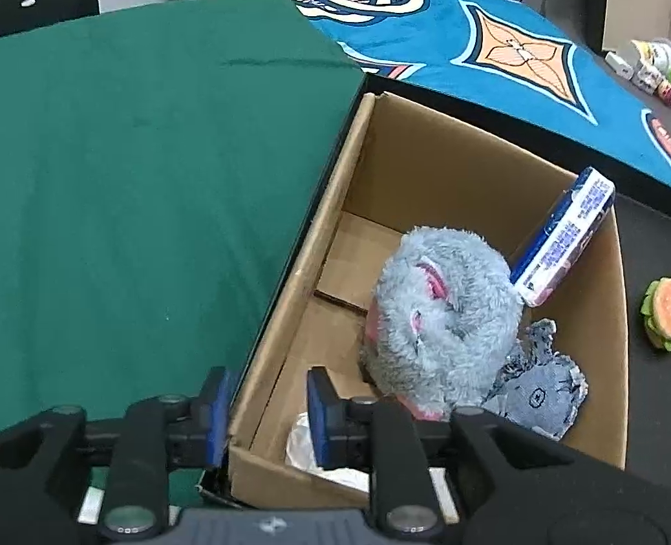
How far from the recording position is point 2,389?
213 mm

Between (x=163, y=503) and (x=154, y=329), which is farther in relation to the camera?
(x=154, y=329)

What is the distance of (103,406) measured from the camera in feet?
0.729

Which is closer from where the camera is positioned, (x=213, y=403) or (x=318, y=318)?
(x=213, y=403)

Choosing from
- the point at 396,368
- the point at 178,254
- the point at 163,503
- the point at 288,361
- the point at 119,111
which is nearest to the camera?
the point at 163,503

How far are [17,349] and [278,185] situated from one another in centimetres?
20.2

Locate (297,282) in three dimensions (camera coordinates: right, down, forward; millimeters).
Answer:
(-13, 4, 165)

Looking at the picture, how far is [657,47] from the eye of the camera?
64.4cm

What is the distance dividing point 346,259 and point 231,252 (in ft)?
0.233

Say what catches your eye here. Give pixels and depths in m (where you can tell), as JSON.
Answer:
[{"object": "blue packet", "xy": [565, 237], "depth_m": 0.202}, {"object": "brown cardboard box", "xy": [594, 350], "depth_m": 0.201}, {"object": "crinkly clear plastic bag", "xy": [299, 446]}]

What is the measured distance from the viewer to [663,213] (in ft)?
1.248

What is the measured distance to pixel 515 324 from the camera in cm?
20.8

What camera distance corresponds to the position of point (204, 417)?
9.8 centimetres

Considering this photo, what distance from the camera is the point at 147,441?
0.079 meters

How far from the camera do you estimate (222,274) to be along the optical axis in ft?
0.918

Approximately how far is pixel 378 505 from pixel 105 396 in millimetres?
208

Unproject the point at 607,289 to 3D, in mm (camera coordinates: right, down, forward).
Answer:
(134, 9, 207)

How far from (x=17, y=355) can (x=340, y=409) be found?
21.8 centimetres
